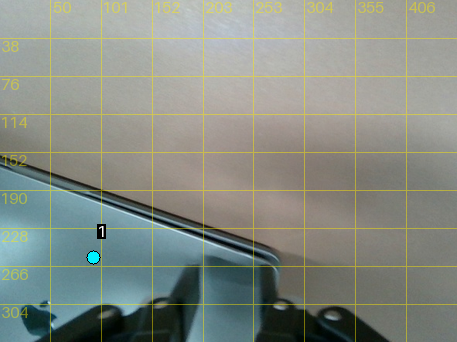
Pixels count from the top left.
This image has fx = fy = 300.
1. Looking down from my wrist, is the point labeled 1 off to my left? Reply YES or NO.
YES
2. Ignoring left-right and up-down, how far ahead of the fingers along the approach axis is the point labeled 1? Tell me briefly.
The point labeled 1: 28mm.
